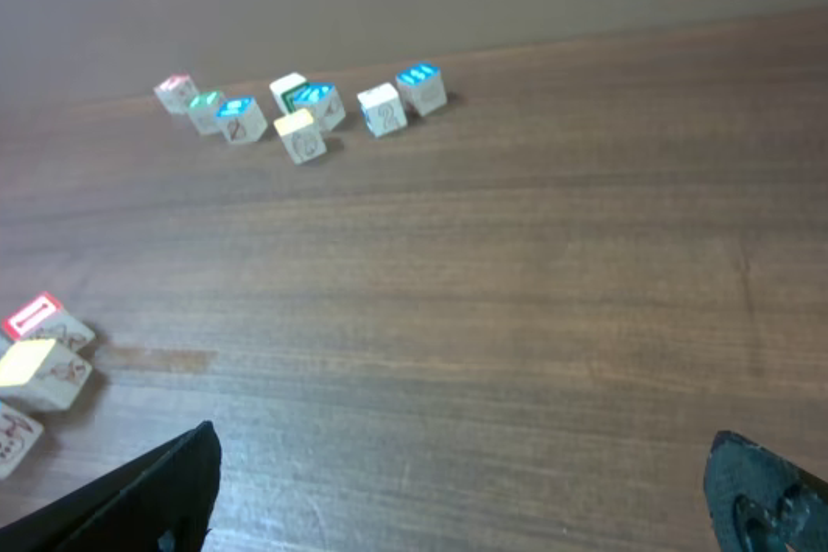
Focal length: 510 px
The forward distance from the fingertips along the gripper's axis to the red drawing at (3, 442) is 0.128 metres.
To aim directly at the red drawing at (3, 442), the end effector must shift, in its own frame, down.
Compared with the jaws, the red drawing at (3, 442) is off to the left.
